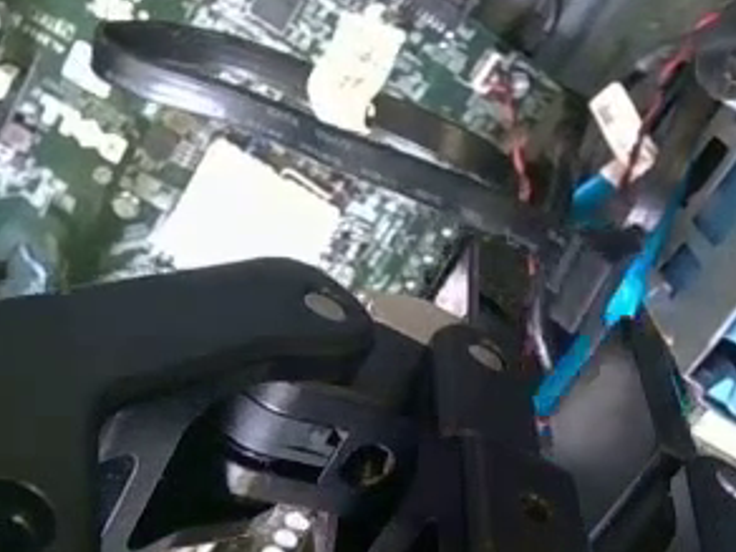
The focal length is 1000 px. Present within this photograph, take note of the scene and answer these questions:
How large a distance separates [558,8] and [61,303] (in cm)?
24.0

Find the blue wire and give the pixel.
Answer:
[623,293]

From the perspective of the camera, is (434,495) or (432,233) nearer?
(434,495)

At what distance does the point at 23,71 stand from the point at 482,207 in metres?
0.192

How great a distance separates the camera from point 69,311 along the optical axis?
92 mm

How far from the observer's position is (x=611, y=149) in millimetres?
265

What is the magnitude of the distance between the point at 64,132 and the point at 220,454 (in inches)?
9.32

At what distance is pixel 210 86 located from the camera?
18.0cm

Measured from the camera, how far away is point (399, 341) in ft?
0.381

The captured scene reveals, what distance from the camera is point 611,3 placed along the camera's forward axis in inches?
12.37

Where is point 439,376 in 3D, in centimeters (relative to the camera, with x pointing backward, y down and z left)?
(-10.8, 1.1, -0.8)

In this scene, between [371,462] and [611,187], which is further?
[611,187]

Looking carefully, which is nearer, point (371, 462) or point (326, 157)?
point (371, 462)

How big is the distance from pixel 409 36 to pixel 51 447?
9.76 inches

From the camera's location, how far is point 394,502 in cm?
10.9

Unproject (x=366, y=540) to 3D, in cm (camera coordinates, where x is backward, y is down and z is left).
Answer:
(-10.8, 2.9, 0.0)

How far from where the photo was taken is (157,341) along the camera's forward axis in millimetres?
93

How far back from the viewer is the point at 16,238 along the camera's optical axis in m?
0.332
